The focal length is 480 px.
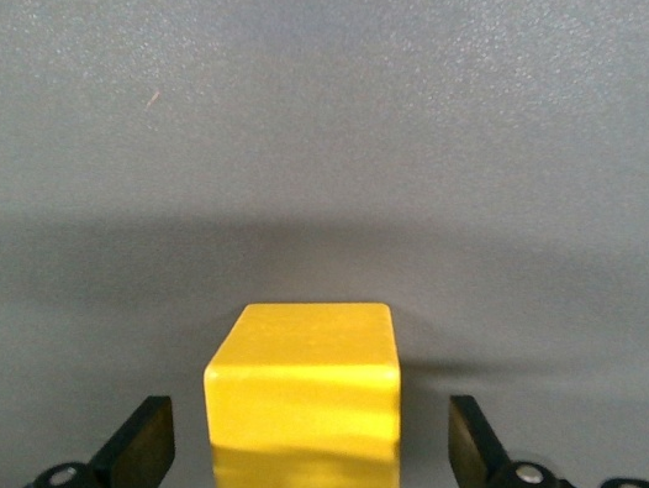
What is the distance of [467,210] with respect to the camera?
15.9cm

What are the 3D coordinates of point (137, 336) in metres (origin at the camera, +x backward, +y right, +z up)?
(-0.173, -0.068, -0.033)

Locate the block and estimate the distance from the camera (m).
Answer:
(305, 428), 0.120 m

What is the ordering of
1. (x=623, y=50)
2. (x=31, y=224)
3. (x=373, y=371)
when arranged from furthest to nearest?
(x=31, y=224) → (x=623, y=50) → (x=373, y=371)

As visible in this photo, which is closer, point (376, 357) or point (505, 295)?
point (376, 357)

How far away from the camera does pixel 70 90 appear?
0.518ft

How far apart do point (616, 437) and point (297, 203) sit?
0.473 feet

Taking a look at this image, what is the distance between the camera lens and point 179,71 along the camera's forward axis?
0.155 m

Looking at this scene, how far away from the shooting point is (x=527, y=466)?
108mm

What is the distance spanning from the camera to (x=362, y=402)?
118 millimetres

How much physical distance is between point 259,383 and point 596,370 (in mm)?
124

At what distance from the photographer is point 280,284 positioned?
0.548 ft

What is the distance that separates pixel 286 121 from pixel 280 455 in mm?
100

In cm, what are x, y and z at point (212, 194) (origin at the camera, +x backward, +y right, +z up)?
(-16.2, -3.8, 1.7)

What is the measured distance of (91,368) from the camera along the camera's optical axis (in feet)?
0.580

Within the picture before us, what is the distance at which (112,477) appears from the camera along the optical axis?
116mm

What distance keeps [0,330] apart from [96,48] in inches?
4.22

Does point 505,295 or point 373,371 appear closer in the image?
point 373,371
